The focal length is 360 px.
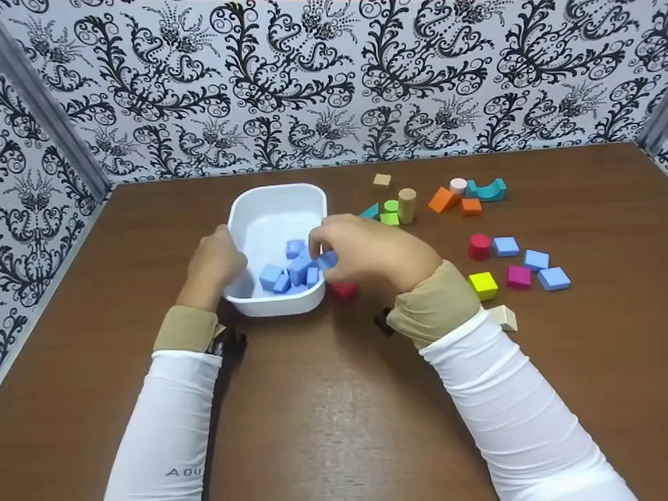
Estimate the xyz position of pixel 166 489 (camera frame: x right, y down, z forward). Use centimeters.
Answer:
(-16.4, 23.4, 35.3)

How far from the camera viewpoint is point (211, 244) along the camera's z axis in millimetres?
523

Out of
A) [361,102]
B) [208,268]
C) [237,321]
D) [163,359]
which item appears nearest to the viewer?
[163,359]

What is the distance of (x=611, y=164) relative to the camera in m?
0.737

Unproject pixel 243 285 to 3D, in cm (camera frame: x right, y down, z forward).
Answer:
(-14.6, 5.6, 58.4)

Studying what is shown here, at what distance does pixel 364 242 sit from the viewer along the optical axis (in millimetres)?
399

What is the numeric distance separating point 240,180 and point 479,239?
0.535 meters

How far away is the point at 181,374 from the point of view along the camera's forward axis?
1.334ft

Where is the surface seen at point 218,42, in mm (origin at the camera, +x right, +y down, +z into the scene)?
(-193, -349, 601)

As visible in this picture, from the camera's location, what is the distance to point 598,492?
31.7cm

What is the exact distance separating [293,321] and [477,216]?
0.374 meters

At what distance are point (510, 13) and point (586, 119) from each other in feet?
1.010

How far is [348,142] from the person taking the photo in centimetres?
77.1

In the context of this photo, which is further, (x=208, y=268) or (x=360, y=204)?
(x=360, y=204)

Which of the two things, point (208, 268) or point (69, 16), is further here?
point (69, 16)

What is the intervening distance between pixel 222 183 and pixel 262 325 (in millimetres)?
429

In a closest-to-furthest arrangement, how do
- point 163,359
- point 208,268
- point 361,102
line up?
1. point 163,359
2. point 208,268
3. point 361,102

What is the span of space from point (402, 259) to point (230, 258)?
257 millimetres

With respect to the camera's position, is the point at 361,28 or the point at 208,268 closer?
the point at 208,268

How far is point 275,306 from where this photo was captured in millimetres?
515

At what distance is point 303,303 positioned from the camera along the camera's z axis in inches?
20.63

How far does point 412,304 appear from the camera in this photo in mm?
360

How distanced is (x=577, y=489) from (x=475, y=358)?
0.128 meters
